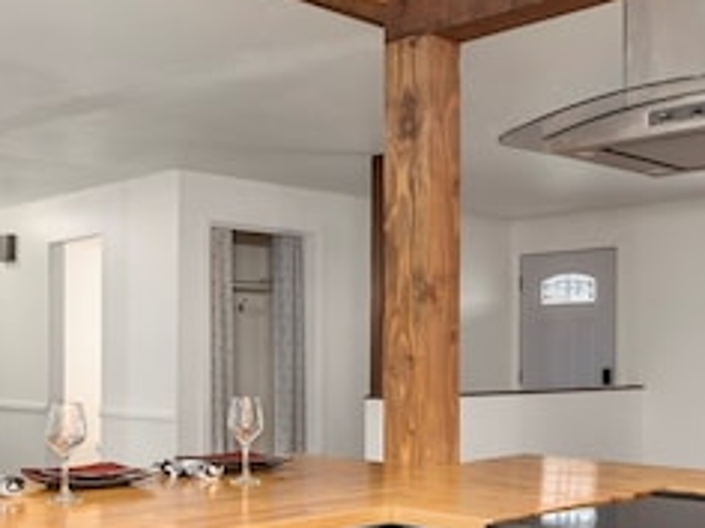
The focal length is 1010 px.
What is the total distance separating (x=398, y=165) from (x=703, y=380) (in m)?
4.38

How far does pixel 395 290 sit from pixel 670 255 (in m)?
4.41

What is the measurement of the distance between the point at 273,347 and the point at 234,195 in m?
1.09

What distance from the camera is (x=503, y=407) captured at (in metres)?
5.90

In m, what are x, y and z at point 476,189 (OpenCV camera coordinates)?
(0.85, -0.49, 6.82)

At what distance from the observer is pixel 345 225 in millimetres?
7050

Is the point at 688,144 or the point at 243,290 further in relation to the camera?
the point at 243,290

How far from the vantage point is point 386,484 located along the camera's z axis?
2.52 metres

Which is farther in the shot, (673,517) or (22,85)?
(22,85)

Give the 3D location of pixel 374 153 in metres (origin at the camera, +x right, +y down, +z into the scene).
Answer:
(0.14, -0.60, 5.71)

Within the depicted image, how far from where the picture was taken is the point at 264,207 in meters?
6.60

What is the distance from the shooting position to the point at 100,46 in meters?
3.89

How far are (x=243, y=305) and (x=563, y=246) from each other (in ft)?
8.52

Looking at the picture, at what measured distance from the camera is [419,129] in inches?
125

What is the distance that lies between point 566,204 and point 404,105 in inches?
172

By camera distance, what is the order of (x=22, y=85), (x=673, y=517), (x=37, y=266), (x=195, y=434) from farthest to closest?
(x=37, y=266)
(x=195, y=434)
(x=22, y=85)
(x=673, y=517)

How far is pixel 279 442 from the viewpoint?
22.2 feet

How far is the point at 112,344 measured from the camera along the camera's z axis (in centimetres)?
659

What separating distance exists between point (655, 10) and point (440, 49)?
111 centimetres

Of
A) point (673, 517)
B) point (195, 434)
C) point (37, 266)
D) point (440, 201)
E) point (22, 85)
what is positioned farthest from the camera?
point (37, 266)

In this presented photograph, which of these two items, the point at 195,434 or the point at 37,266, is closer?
the point at 195,434

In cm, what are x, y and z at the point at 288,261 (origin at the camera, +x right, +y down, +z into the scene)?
(-41, -1, 694)

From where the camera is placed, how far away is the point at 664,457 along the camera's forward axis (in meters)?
6.92
